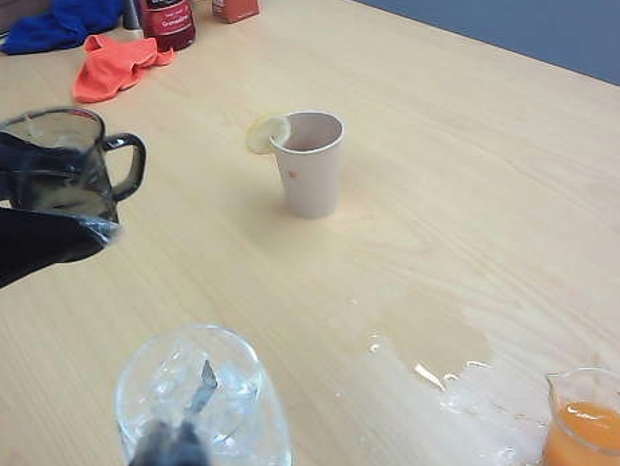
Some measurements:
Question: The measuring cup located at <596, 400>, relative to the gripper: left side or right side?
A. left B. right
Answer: B

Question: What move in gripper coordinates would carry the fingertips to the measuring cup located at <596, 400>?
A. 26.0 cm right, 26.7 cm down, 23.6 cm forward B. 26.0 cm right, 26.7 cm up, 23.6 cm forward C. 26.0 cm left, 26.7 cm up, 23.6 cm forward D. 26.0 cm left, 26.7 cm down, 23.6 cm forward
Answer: A

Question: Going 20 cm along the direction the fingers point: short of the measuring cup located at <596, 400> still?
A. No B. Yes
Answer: B

